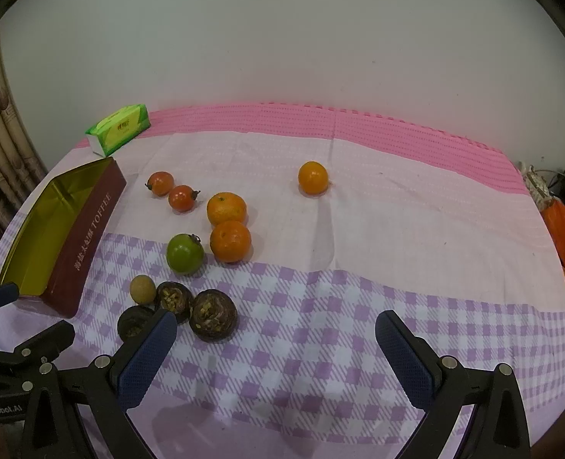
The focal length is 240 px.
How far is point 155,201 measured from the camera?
0.276 meters

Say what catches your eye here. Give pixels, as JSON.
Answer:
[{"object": "orange plastic bag", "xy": [564, 232]}]

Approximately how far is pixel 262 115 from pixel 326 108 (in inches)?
5.41

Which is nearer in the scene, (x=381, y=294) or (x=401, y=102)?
(x=381, y=294)

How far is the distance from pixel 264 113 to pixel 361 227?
32.5cm

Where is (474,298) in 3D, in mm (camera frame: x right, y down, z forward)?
(210, 70, 185)

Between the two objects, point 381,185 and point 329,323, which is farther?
point 381,185

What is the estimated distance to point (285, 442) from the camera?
0.383 feet

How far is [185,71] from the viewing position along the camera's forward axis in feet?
1.409

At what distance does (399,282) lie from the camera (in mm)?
201

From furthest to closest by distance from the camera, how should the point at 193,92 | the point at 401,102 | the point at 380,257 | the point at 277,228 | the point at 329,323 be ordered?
the point at 193,92, the point at 401,102, the point at 277,228, the point at 380,257, the point at 329,323

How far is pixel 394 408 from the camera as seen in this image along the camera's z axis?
0.418 feet

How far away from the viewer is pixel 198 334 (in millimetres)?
158

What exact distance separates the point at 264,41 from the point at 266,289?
465 mm

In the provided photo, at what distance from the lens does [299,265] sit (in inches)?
8.44

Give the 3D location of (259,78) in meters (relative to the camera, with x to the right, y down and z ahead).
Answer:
(-0.046, -0.326, 0.432)

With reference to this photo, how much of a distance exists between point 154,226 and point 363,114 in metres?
0.443

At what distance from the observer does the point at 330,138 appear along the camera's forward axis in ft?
1.200
